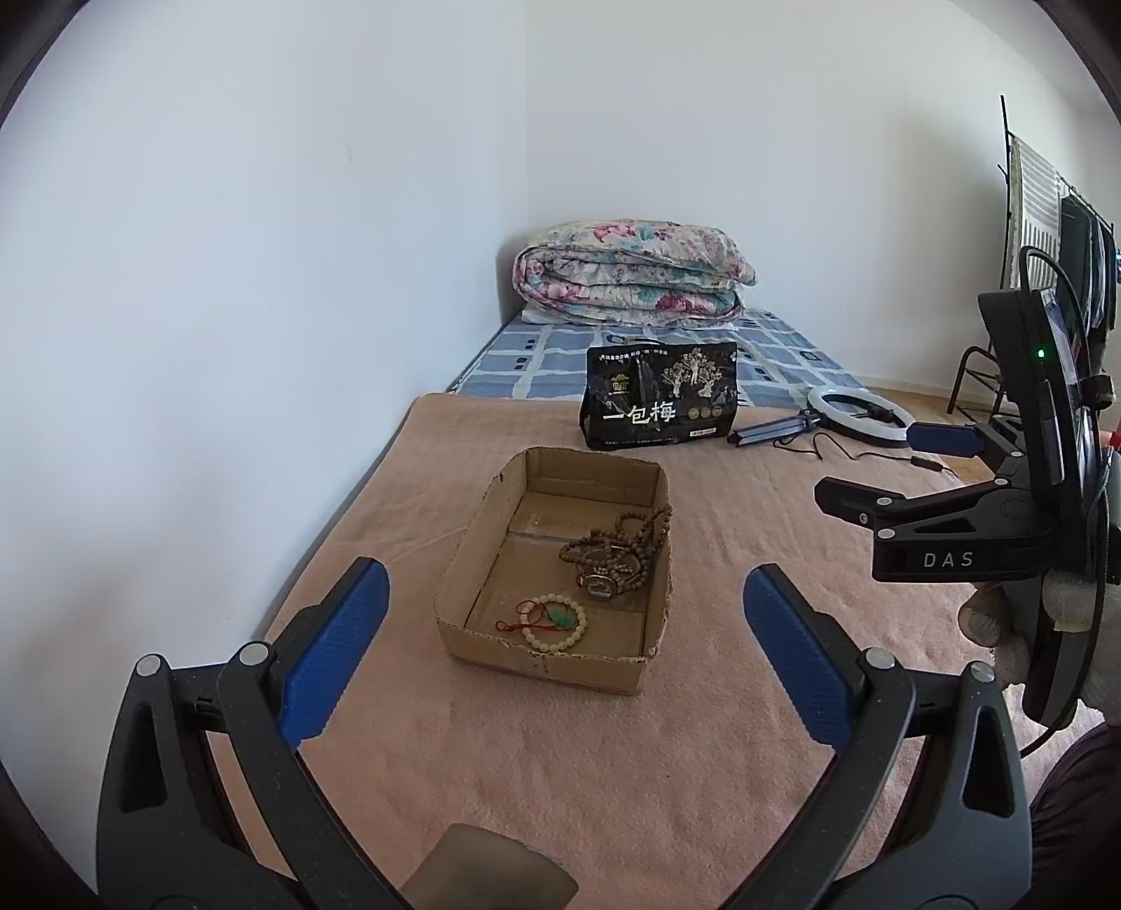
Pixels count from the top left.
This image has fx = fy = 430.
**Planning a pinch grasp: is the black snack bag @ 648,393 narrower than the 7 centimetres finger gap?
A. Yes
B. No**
B

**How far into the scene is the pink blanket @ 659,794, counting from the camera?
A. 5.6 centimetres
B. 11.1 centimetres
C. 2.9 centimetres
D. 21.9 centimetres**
D

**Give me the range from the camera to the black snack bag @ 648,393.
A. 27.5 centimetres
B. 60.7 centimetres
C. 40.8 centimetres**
B

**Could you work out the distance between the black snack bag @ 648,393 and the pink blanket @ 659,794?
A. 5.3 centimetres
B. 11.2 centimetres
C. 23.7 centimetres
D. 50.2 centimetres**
D

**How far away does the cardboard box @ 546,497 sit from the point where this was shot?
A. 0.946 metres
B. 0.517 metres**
B

